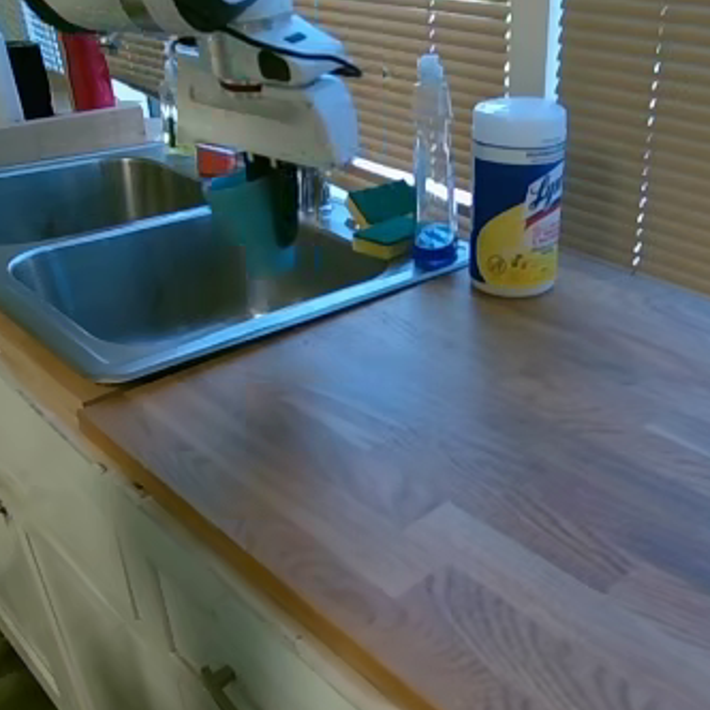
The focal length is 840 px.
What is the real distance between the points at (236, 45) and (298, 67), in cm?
6.0
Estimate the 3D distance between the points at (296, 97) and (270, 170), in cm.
10.7
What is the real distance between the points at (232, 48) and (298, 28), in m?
0.062
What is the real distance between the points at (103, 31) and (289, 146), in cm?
17.7
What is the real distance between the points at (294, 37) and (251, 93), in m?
0.063
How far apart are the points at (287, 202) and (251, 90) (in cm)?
11.8
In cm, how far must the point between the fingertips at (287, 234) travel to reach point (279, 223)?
2.2
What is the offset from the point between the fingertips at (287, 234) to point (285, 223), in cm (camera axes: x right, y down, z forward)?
0.2, -0.6, -2.3
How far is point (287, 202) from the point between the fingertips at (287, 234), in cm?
4.4
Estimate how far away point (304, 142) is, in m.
0.759
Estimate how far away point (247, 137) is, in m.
0.796
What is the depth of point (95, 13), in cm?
63.5
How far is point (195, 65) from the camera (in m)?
0.782
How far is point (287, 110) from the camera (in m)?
0.752
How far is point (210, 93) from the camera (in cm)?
79.3
